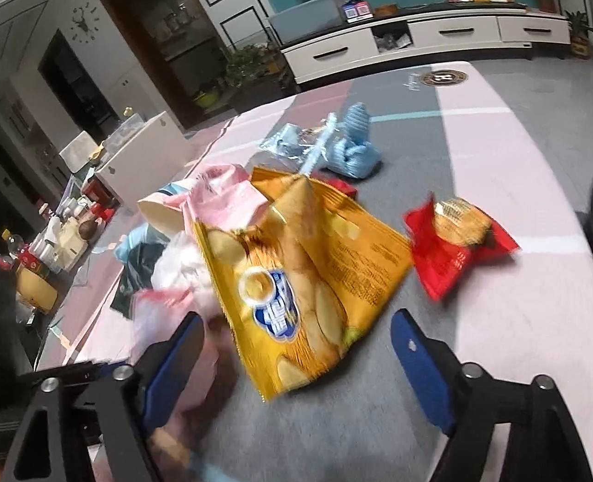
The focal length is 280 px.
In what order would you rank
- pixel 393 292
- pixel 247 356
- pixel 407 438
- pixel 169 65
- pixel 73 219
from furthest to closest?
pixel 169 65 > pixel 73 219 > pixel 393 292 > pixel 247 356 > pixel 407 438

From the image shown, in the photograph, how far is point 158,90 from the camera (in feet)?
7.679

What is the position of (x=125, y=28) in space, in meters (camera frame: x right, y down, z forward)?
(-1.711, -2.114, 1.832)

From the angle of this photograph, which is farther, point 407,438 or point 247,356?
point 247,356

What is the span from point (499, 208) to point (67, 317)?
0.628 m

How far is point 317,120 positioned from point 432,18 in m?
1.566

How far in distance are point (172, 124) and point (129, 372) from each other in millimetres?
551

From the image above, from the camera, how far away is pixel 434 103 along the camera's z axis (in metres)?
0.319

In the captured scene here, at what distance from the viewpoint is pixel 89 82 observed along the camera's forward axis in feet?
9.300

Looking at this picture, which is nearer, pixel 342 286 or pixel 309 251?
pixel 309 251

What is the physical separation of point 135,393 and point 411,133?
0.338m

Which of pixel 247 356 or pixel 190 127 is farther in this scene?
pixel 190 127

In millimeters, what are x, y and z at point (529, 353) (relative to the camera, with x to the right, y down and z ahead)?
(136, 66, 114)

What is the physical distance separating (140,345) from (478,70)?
1.894 m

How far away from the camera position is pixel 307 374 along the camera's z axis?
14.4 centimetres

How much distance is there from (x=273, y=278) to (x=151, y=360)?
0.096 m

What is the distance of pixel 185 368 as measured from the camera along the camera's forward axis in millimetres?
94

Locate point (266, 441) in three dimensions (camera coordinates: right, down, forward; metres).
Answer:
(-0.020, 0.129, 0.149)

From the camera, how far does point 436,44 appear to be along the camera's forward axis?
1.281 meters

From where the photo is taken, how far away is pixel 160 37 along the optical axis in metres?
3.040

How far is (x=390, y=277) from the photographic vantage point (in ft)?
0.597

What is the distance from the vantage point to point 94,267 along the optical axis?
437 millimetres

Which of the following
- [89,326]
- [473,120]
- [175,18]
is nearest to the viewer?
[473,120]
